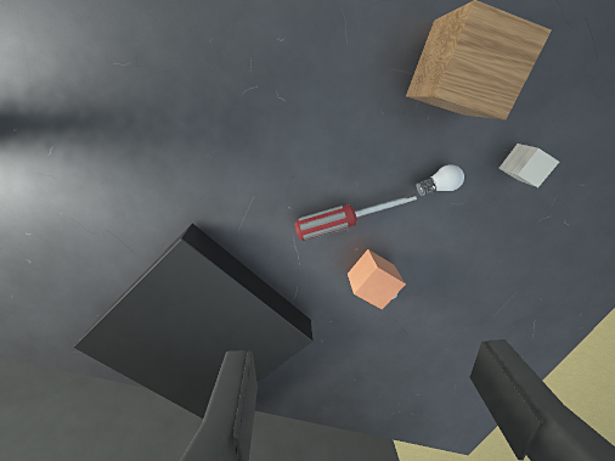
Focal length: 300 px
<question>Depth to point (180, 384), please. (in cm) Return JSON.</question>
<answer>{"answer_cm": 34.2}</answer>
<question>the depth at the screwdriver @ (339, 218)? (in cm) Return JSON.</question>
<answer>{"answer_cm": 28.3}</answer>
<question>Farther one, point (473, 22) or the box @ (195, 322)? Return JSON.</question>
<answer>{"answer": "box @ (195, 322)"}</answer>
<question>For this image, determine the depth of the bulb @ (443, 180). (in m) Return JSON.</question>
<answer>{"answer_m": 0.276}</answer>
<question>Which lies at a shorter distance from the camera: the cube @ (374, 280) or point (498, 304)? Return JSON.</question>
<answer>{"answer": "cube @ (374, 280)"}</answer>
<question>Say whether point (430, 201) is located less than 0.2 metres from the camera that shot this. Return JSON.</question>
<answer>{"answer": false}</answer>
